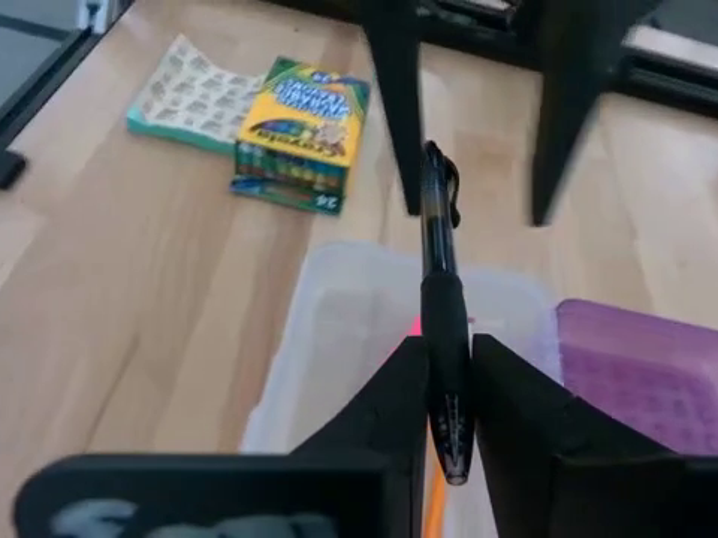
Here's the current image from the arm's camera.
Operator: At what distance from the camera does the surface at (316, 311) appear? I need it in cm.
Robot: approx. 26.5 centimeters
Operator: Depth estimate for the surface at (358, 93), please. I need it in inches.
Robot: approx. 13.6 inches
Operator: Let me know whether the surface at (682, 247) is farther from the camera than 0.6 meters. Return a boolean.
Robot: false
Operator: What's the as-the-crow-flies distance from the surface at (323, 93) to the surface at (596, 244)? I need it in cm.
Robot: approx. 22.1 centimeters
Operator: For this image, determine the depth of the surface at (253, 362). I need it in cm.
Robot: approx. 24.7 centimeters
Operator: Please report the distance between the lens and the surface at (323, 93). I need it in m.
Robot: approx. 0.338 meters
